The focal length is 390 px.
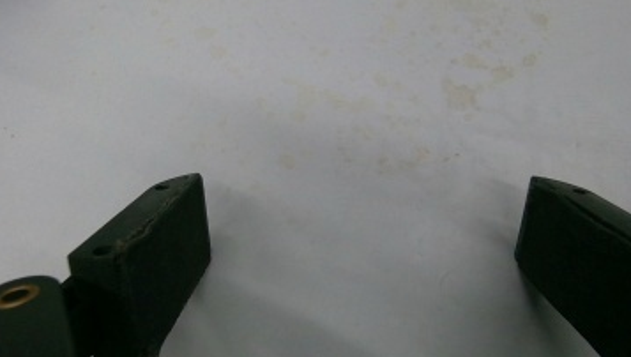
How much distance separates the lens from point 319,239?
0.104 metres

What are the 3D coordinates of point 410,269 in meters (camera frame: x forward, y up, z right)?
(0.099, -0.024, 0.025)

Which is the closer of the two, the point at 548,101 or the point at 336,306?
the point at 336,306

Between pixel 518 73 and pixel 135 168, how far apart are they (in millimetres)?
127

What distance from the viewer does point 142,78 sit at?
13.0 cm

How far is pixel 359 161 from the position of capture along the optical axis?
0.114 metres

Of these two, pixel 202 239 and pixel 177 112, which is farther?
pixel 177 112

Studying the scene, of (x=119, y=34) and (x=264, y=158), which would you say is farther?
(x=119, y=34)

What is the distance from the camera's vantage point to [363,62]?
0.131 metres

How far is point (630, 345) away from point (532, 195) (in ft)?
0.108

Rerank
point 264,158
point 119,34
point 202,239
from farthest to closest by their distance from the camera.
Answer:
point 119,34
point 264,158
point 202,239

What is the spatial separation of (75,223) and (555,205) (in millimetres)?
120

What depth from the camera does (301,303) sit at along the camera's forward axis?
0.316 ft

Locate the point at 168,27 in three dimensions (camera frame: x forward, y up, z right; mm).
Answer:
(141, 55, -53)

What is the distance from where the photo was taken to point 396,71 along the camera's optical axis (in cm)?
12.9

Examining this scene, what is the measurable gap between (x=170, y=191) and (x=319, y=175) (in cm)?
4.7

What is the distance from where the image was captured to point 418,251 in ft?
0.332

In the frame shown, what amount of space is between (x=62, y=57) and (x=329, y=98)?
94 mm

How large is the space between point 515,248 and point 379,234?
0.036 meters

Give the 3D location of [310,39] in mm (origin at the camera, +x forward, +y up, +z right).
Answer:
(136, 49, -2)

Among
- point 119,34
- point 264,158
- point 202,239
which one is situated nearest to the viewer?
point 202,239

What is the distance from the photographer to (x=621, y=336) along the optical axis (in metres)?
0.060

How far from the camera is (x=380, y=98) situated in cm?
12.4
